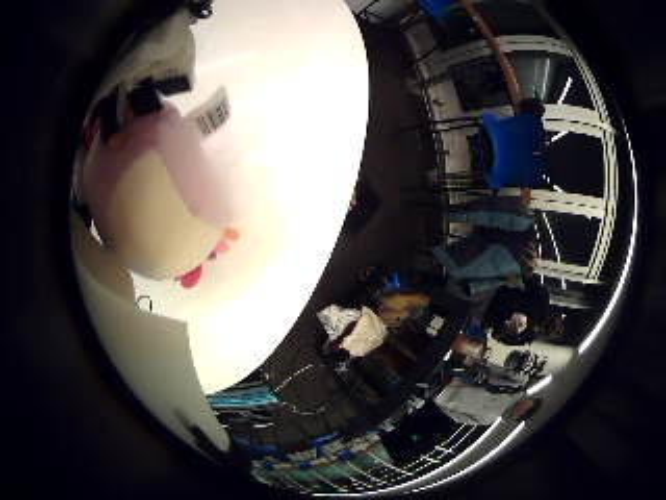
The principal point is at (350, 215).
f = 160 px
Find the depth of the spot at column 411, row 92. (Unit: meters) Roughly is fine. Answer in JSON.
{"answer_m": 1.4}
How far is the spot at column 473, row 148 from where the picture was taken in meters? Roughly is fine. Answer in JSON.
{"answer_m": 1.6}
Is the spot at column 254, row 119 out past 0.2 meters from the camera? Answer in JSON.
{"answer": false}
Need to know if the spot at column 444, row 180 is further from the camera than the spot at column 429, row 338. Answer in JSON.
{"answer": true}
